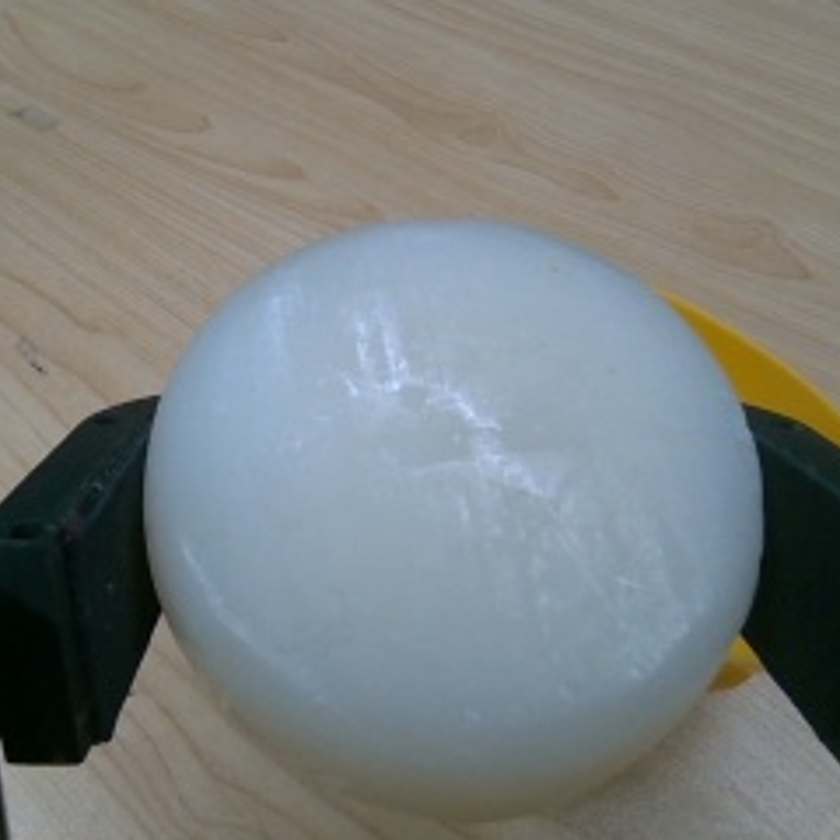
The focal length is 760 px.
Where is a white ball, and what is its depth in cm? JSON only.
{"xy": [456, 495], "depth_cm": 7.0}
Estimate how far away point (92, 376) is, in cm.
23.2
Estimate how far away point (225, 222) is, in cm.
26.7
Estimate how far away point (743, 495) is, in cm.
7.6
